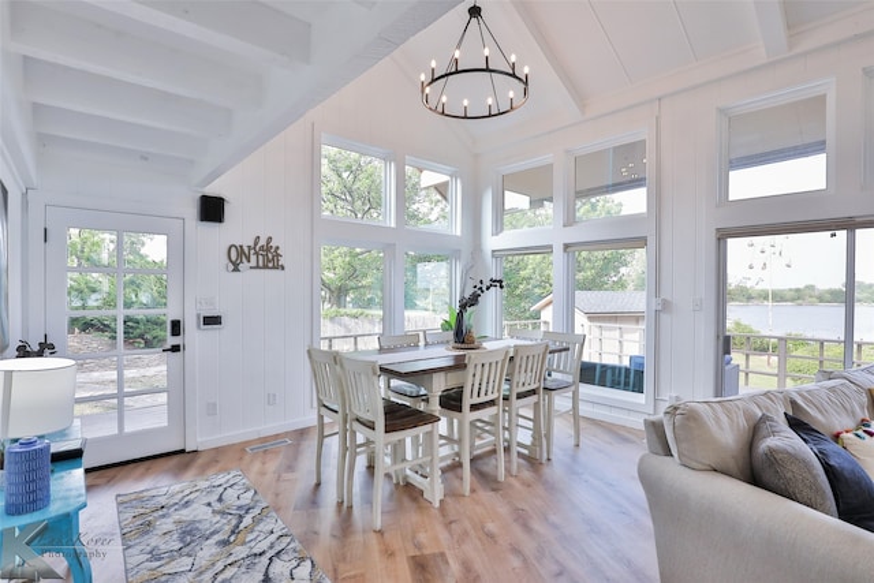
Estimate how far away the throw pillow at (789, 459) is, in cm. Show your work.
Edges: (762, 414), (838, 518)
Actual size ~ 42.3 cm
Size in pixels = sqrt((838 - 762)**2 + (518 - 414)**2) = 129 px
Focal length ~ 440 px
Distance from the camera = focal length * actual size / size in pixels = 440 * 42.3 / 129 = 144.3 cm
